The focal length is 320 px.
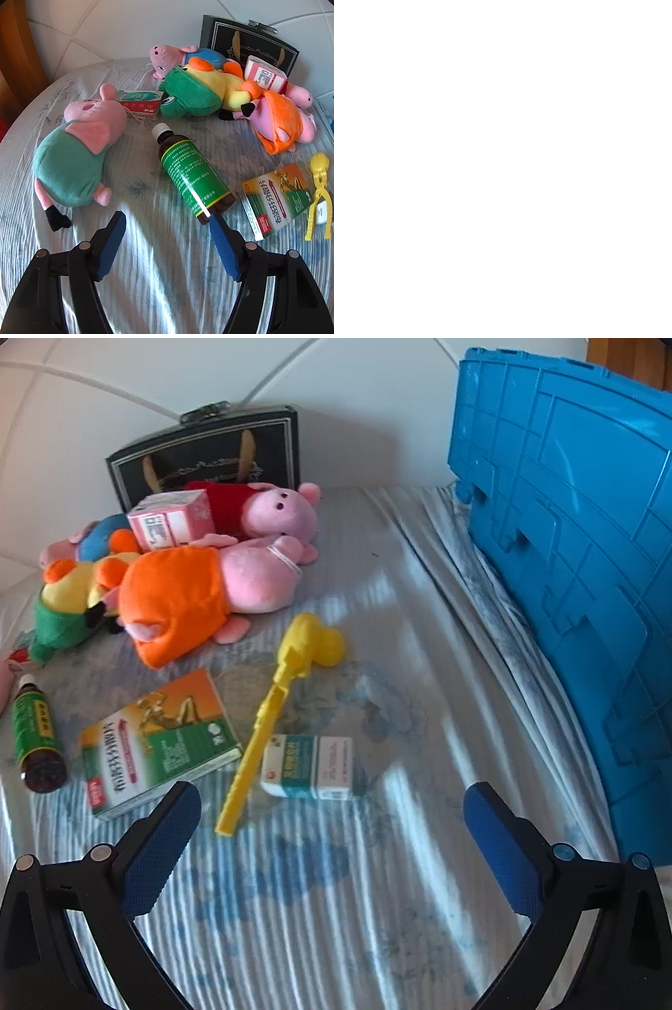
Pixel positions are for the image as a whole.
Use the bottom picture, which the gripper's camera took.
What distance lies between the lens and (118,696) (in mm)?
264

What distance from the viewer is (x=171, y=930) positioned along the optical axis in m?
0.148

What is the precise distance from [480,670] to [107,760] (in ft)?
1.089

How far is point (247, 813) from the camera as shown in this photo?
0.206 metres

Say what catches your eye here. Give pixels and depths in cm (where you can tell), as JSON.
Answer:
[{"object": "small white-and-teal box", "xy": [310, 767], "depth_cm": 19.3}, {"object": "yellow plastic clamp toy", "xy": [268, 710], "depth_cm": 22.1}, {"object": "pale blue-grey striped cloth", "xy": [339, 907], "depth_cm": 16.7}, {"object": "blue plastic crate", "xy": [624, 570]}]

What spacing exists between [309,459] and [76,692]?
1.649ft

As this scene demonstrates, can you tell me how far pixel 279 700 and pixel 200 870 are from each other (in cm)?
13.9

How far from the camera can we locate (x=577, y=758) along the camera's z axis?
211 mm

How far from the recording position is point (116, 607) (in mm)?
258

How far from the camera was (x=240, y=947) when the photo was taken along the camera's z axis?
0.146 m

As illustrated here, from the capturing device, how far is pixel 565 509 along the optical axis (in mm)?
170

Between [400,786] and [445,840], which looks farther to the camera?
[400,786]

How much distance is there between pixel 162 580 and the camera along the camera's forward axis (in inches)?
9.52

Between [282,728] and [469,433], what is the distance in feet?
1.317

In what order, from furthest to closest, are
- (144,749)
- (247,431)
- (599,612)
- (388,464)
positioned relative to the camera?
(388,464), (247,431), (144,749), (599,612)

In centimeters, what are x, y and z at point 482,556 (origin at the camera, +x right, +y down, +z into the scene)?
(19.5, -15.8, 37.4)

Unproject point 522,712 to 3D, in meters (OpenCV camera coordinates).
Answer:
(0.161, 0.031, 0.239)

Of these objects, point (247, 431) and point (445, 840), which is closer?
point (445, 840)
